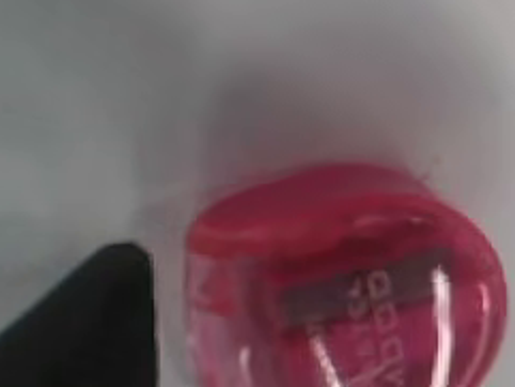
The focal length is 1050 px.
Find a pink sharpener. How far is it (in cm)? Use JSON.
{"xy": [345, 321], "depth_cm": 13.2}
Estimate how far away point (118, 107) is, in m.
0.13
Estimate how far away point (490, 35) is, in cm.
15.1
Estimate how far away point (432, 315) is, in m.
0.14
